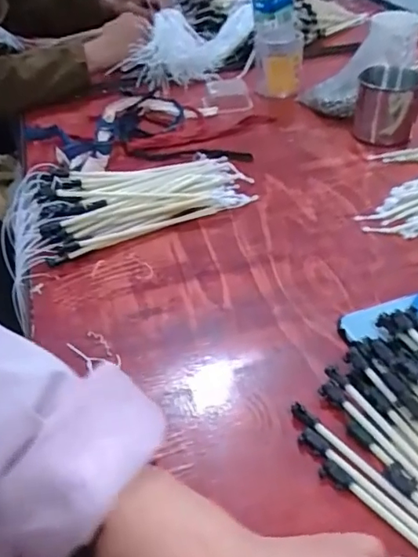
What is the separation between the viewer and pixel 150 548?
240 millimetres

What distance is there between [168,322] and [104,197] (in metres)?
0.195

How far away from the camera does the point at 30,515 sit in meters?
0.236

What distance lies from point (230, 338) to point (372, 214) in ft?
0.878

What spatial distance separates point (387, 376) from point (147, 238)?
0.321m

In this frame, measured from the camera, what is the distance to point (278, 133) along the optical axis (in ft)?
2.678

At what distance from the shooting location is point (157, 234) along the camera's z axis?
631mm

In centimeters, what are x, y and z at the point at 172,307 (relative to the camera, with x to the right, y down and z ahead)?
(-3.6, 3.0, 53.5)

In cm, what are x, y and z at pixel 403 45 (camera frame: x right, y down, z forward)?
(32.1, -38.5, 90.4)

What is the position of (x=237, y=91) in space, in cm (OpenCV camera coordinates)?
(4.9, -32.6, 94.6)

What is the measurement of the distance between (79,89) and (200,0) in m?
0.362

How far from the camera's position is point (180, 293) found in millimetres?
551

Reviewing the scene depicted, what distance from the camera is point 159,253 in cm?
61.0

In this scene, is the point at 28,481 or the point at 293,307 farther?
the point at 293,307

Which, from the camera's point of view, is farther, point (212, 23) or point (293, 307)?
point (212, 23)

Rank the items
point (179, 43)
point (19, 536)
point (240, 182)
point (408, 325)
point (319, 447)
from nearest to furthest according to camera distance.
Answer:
1. point (19, 536)
2. point (319, 447)
3. point (408, 325)
4. point (240, 182)
5. point (179, 43)

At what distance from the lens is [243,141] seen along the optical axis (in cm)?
82.3

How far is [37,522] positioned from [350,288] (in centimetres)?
40.5

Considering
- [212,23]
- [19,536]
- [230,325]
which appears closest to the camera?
[19,536]

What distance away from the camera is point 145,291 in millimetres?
554

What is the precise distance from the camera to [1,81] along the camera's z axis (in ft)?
3.151

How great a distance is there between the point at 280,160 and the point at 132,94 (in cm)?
32.8
